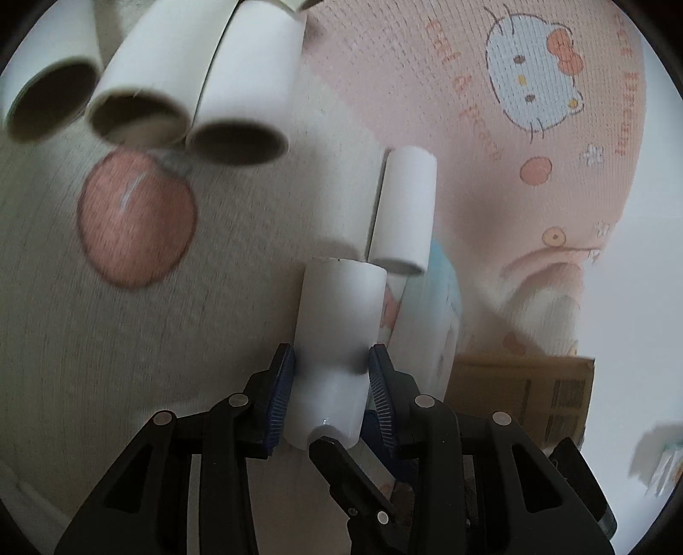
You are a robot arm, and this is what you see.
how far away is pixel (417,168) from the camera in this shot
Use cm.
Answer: 18.0cm
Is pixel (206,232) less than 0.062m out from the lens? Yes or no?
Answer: no
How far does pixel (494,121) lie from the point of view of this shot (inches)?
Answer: 8.5in
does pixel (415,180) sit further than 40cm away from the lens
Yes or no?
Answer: no
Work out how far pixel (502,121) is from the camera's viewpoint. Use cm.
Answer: 21.5cm
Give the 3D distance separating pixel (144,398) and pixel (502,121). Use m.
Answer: 0.378m
